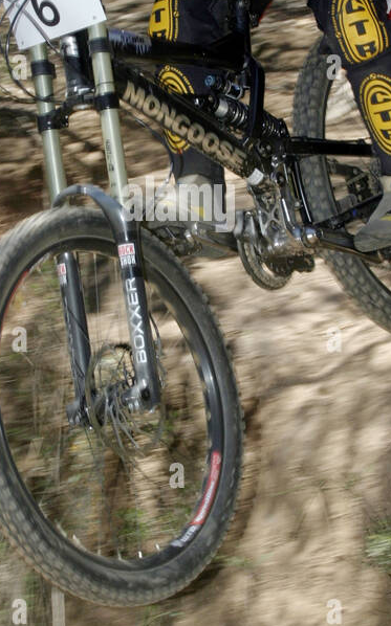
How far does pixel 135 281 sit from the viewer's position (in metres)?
2.98

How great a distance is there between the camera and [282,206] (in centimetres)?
356

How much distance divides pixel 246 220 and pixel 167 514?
0.90m

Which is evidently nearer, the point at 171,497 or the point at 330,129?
the point at 171,497

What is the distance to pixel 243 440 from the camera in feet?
11.5

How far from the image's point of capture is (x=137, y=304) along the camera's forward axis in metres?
2.98

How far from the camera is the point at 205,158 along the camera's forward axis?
11.9ft

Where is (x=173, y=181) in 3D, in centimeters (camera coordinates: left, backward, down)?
(6, -367, -38)

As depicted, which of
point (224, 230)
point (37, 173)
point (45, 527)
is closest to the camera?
point (45, 527)

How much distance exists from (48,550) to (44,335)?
2.10ft

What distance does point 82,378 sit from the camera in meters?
2.97

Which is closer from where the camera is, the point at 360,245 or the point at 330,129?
the point at 360,245

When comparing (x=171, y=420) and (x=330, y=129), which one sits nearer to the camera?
(x=171, y=420)

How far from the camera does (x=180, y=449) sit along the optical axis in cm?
376

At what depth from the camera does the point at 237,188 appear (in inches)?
181

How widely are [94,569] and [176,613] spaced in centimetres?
88

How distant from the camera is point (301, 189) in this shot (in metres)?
3.67

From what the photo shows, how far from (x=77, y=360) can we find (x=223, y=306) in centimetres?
132

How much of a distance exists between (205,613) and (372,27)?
68.3 inches

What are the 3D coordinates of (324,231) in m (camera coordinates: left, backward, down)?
(-0.36, -3.57, -0.23)

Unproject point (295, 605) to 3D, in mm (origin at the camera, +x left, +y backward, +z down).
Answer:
(-283, -3645, 831)

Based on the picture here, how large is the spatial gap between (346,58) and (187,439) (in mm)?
1203

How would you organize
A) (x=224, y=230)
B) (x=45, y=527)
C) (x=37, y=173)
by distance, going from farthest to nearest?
(x=37, y=173) > (x=224, y=230) > (x=45, y=527)
